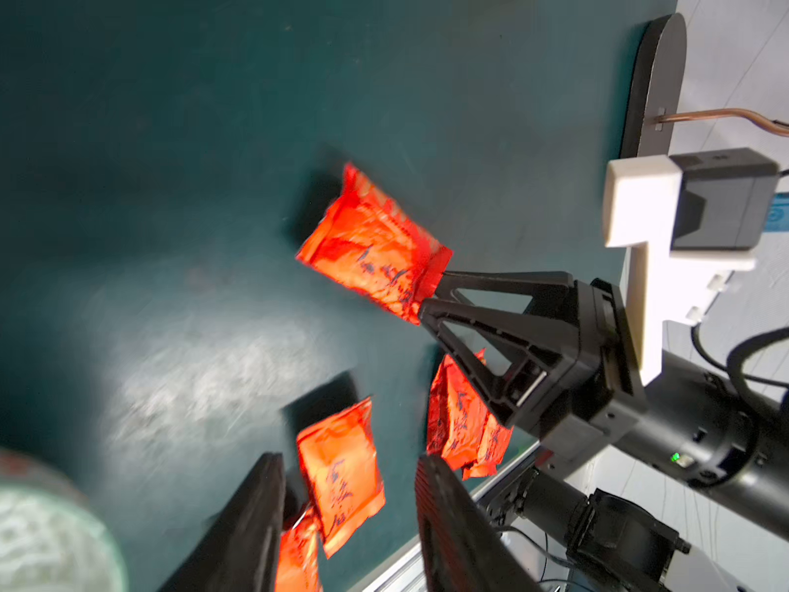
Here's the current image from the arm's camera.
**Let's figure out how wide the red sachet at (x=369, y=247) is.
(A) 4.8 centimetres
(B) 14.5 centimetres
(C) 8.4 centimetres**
A

